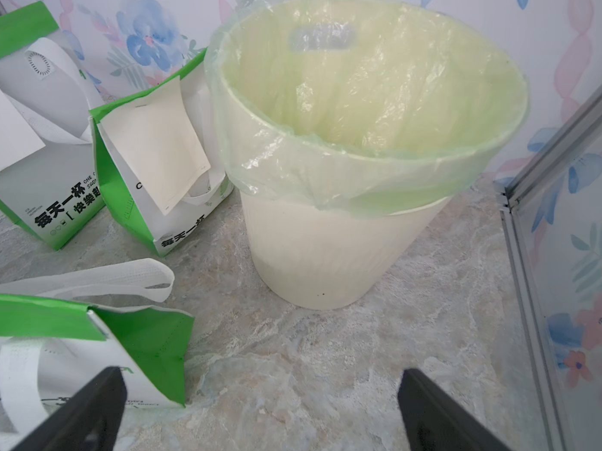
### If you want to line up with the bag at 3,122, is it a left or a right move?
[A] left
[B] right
[A]

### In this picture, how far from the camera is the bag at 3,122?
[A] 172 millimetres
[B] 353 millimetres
[B]

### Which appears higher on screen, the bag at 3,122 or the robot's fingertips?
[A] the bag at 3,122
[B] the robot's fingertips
[A]

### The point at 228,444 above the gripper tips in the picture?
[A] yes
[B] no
[B]

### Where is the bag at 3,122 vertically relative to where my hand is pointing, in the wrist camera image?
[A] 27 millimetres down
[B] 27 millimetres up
[B]

